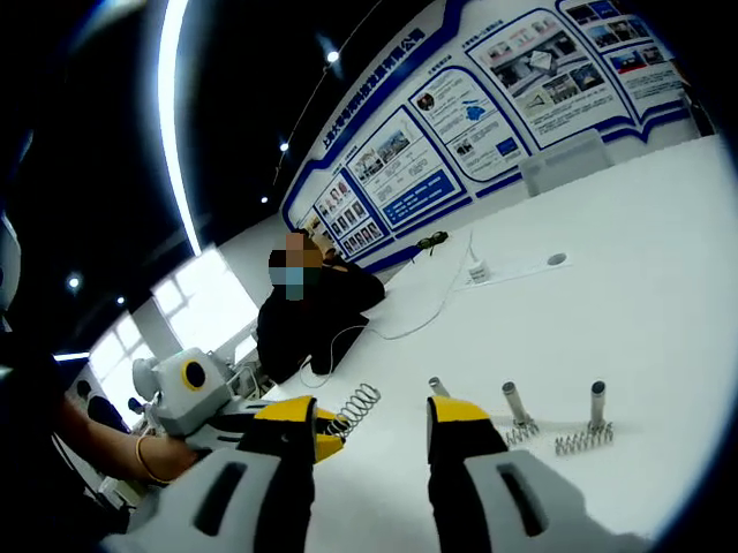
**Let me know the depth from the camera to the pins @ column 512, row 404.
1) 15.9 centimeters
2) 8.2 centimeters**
1

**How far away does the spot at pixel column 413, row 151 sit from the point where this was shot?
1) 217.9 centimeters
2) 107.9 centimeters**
1

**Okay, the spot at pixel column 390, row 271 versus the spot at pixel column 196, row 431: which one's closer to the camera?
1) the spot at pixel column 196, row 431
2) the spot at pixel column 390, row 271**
1

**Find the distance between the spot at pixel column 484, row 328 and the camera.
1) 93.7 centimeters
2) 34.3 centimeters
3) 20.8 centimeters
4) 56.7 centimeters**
2

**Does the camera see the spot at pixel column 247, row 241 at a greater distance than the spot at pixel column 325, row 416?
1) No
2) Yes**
2

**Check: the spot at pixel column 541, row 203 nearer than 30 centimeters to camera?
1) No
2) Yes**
1

